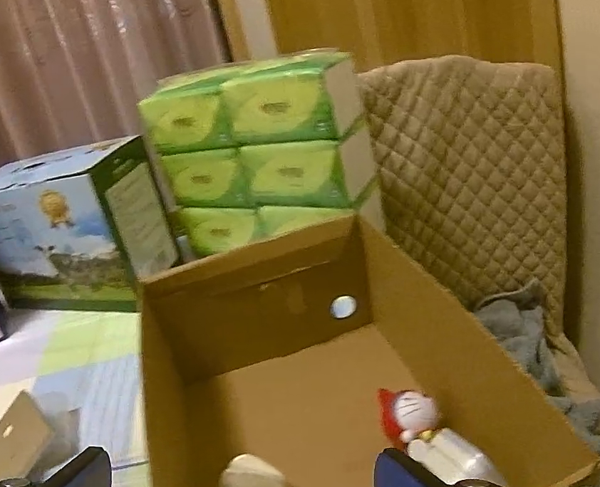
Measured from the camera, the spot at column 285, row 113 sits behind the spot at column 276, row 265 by 4 inches.
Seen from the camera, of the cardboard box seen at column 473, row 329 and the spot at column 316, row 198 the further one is the spot at column 316, row 198.
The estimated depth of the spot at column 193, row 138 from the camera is 25 inches.
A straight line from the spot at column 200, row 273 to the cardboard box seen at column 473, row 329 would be 10 inches long.
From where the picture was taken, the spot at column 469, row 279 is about 34 inches away.
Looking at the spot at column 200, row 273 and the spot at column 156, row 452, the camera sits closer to the spot at column 156, row 452.
